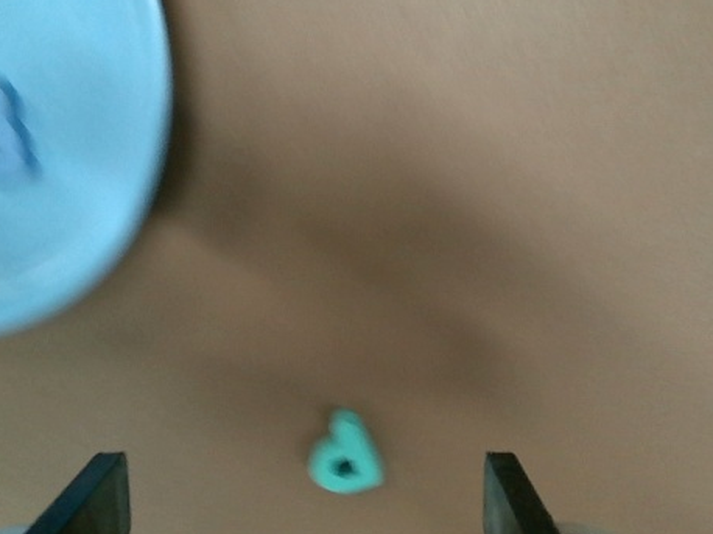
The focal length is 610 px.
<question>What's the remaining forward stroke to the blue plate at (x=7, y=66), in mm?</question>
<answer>About 53 millimeters along the axis.</answer>
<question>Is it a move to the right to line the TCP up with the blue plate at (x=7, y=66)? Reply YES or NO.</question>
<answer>NO</answer>
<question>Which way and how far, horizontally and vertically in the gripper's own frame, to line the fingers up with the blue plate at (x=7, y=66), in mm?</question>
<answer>Shift 107 millimeters to the left and 117 millimeters up.</answer>
